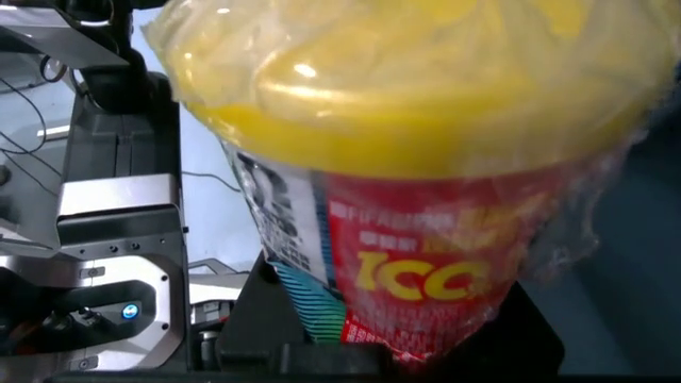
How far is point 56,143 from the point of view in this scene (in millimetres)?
1325

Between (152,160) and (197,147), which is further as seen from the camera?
(197,147)

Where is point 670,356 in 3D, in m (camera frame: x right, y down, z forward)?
(0.254, 0.128, 0.264)

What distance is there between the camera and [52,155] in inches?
51.76

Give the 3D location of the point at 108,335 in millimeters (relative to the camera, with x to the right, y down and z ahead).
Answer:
(-258, 162, 383)

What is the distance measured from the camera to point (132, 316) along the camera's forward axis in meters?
0.398

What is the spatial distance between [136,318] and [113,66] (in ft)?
1.034

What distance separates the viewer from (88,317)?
1.277ft

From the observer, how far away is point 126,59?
44.3 centimetres

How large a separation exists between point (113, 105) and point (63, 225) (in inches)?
6.87

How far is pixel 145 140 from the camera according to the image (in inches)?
19.03

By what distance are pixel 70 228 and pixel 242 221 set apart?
0.765 m

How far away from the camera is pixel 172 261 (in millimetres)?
432

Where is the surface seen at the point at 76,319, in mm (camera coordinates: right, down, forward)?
(-295, 145, 385)

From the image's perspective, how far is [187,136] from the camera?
1.368 meters

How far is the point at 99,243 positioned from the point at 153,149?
0.458 feet

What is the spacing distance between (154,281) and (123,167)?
0.160 meters

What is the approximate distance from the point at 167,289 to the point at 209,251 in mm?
757

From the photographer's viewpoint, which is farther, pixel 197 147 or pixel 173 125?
pixel 197 147

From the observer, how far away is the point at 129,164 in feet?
1.511
